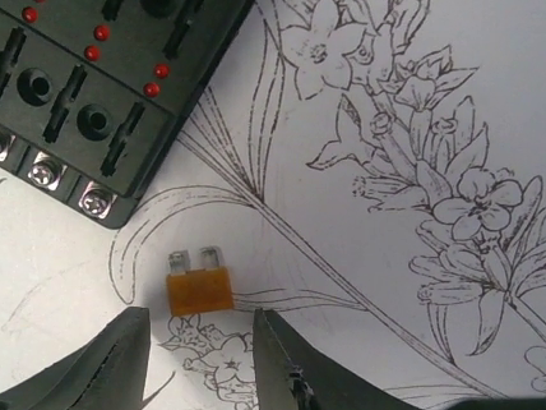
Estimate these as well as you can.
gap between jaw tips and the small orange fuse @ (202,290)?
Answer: About 1.0 centimeters.
